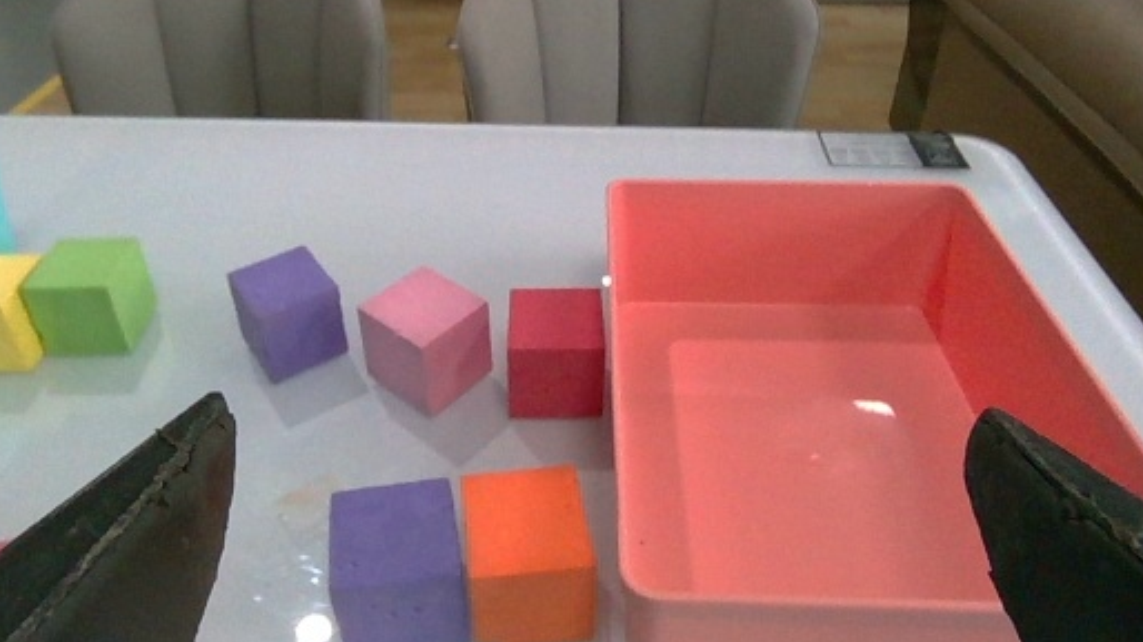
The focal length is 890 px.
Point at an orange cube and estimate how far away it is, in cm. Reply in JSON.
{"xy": [523, 514], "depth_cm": 42.8}
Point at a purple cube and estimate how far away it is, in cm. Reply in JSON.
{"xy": [396, 552], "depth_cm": 41.1}
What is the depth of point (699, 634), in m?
0.363
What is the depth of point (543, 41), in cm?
115.2
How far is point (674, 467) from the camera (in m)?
0.529
